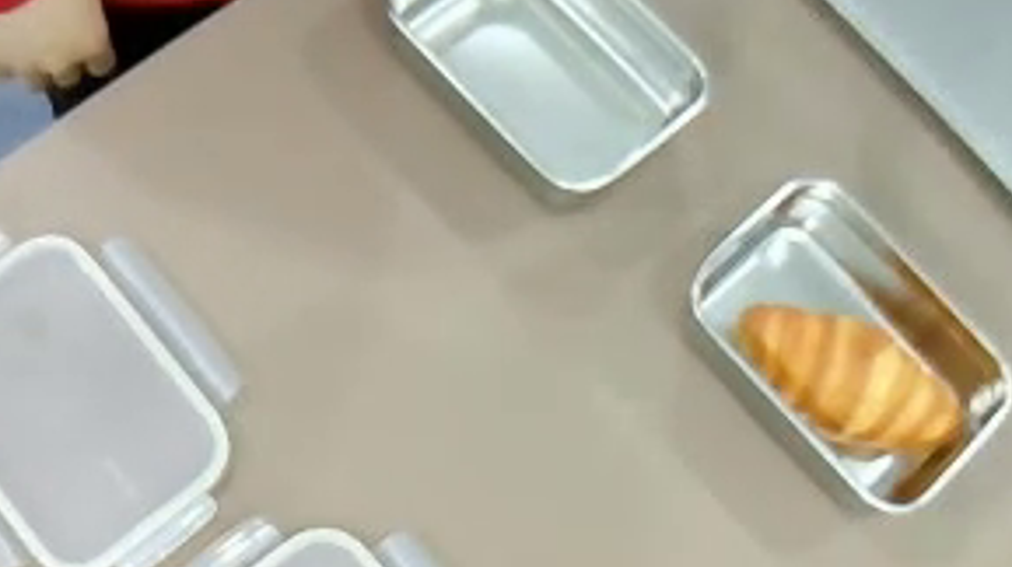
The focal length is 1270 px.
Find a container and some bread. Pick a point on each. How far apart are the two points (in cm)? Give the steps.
Container: at (534, 40), depth ≈ 80.0 cm
Bread: at (870, 397), depth ≈ 69.6 cm
Offset across the image ≈ 29.0 cm
Depth offset = 80.0 − 69.6 = 10.4 cm
Distance = √(offset across the image² + depth offset²) = √(29.0² + 10.4²) = 30.8 cm
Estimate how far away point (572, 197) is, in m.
0.725
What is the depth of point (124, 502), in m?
0.687
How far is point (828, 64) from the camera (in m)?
0.816
